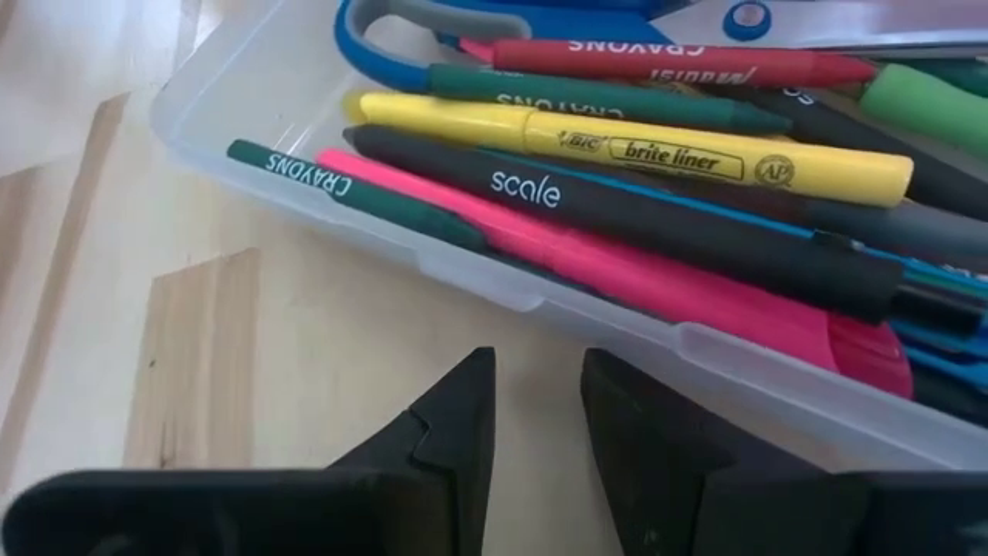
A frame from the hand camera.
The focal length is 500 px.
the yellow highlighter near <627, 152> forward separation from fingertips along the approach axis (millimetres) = 6
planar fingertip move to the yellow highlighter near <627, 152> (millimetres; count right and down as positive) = (+16, -45)
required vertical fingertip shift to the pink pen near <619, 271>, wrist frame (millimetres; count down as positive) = -24
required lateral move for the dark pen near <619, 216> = right
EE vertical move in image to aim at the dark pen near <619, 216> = up
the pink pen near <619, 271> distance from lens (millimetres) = 95
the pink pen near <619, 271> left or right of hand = right
